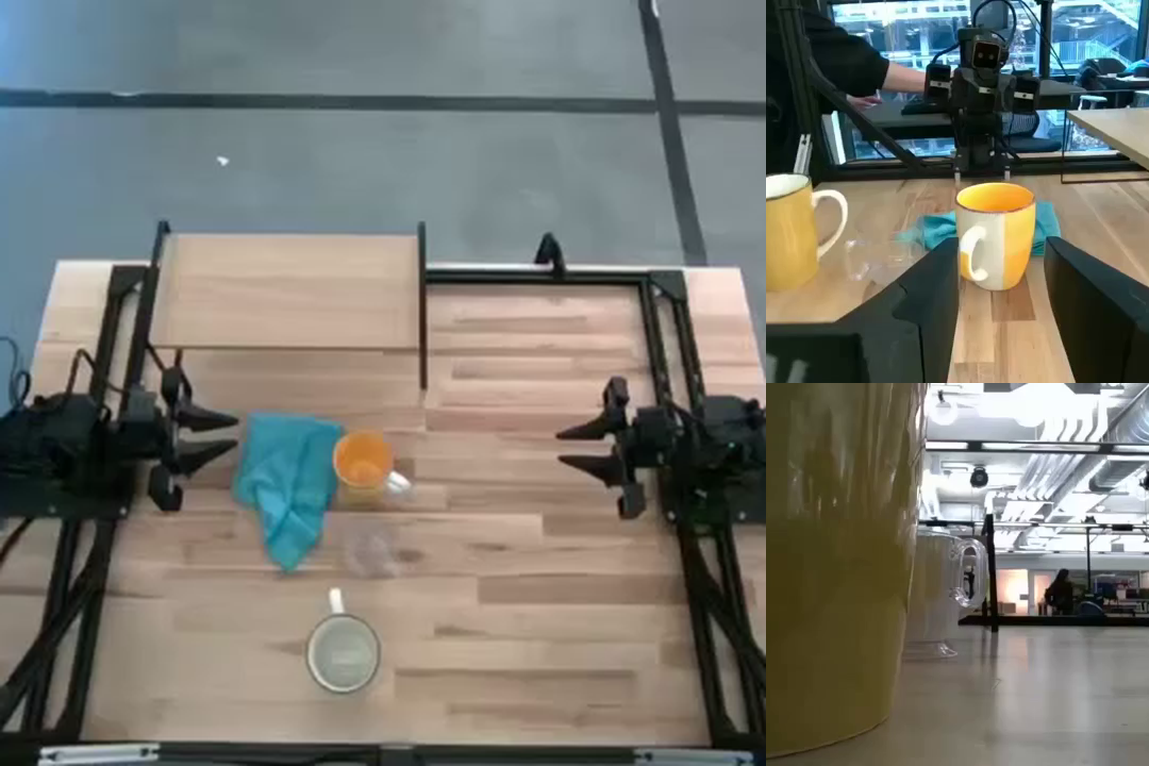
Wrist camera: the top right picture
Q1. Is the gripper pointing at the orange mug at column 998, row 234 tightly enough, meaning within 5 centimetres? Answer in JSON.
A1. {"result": false}

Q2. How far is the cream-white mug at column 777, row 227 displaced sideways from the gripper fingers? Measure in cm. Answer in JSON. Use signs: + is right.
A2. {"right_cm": -22.7}

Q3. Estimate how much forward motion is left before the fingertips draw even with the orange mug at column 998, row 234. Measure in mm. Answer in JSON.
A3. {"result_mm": 211}

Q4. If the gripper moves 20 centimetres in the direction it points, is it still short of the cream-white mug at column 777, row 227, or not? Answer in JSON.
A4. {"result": true}

